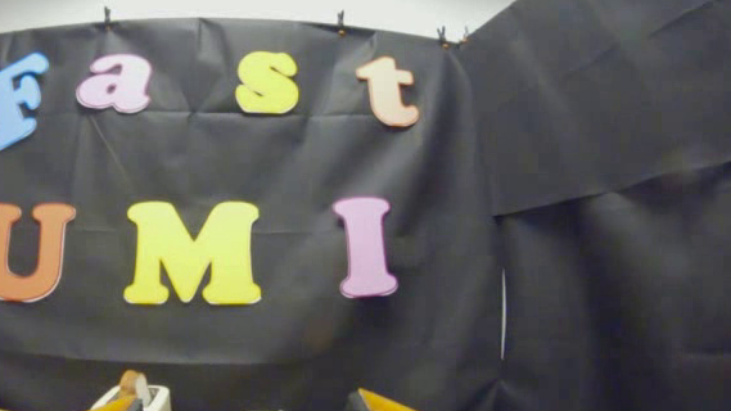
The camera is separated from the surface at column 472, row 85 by 1398mm.
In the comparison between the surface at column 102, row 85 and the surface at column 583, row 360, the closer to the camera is the surface at column 583, row 360.
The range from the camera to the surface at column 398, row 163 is 1218mm.
